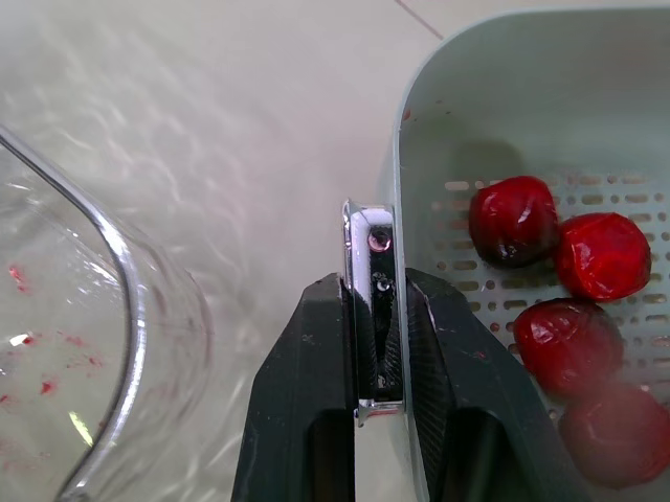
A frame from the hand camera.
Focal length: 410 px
* **depth of the surface at x=404, y=113 (centimetres):** 9.3
* **Distance (the surface at x=17, y=471, the surface at x=349, y=94) (centimetres):** 18.7
* **the surface at x=209, y=468 z distance from camera (centimetres):** 14.0
* **depth reading for the surface at x=349, y=94 (centimetres):** 17.3
* **camera-to-surface at x=112, y=359 distance (centimetres):** 15.0
* **viewer distance to the surface at x=43, y=210 (centimetres):** 16.0
* **estimated depth of the surface at x=483, y=224 (centimetres):** 12.8
